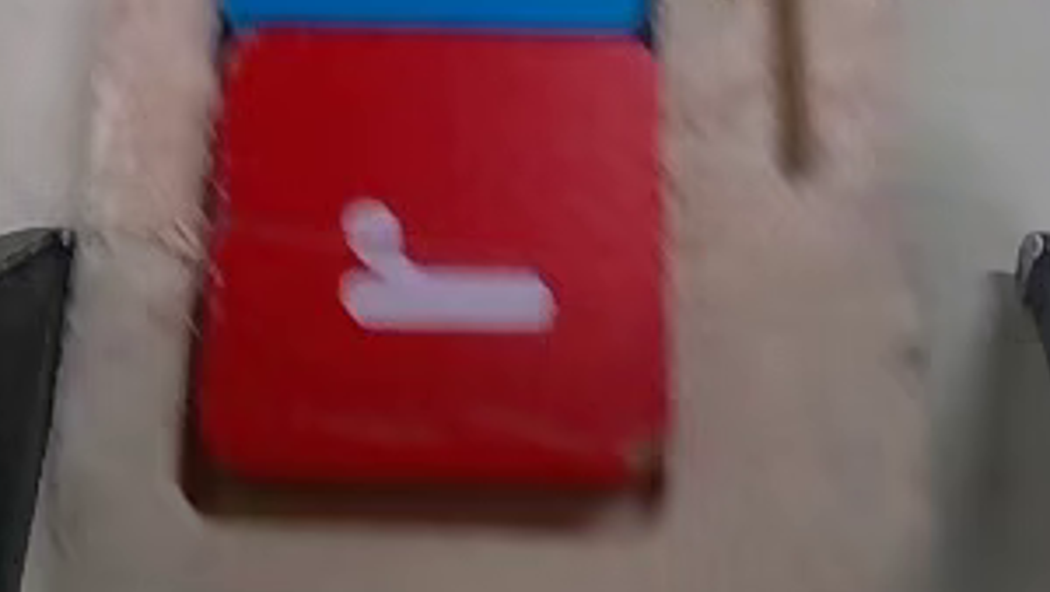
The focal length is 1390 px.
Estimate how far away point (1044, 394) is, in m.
0.095
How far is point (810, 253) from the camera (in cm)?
9.5
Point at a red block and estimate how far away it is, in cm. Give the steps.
Position in the image: (439, 201)
Edge pixels: (430, 486), (439, 38)
Apparent size = √((439 − 430)² + (486 − 38)²) = 448 px
Real size ≈ 3.0 cm
Distance from the camera = focal length × real size / apparent size = 1390 × 3.0 / 448 = 9.3 cm
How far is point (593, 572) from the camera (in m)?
0.088
